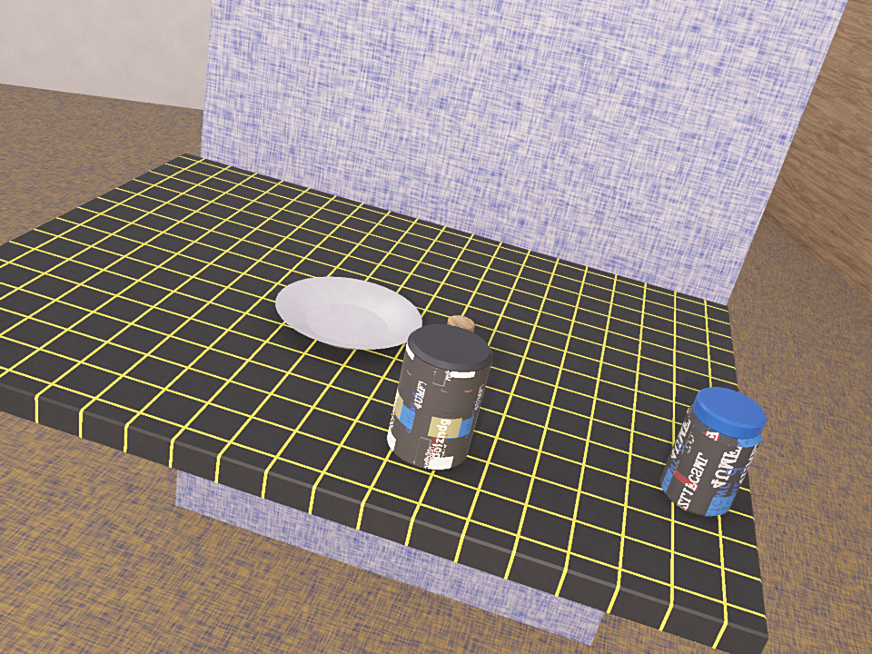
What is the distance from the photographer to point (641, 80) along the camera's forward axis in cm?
119.6

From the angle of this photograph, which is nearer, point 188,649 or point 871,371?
point 188,649

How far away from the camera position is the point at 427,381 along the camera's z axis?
2.373ft

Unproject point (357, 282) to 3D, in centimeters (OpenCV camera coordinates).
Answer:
(-9.1, -5.2, 101.7)

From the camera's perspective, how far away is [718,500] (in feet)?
2.530

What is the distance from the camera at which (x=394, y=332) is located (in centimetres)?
95.3

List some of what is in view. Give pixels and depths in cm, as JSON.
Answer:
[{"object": "can", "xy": [439, 396], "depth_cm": 72.6}]

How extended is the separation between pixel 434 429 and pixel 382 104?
0.699 m

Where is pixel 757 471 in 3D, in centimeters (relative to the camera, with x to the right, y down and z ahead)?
(82.9, 37.4, 227.1)

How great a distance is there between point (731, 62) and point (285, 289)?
0.663 m

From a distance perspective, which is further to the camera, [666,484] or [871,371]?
[871,371]

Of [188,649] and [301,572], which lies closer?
[188,649]

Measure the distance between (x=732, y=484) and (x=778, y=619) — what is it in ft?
3.993

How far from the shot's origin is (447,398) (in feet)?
2.383

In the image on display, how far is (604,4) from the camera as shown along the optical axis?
116.7 cm

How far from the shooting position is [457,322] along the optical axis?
0.954m

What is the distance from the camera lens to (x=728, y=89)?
1174mm

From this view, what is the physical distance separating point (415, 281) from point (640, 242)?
15.21 inches
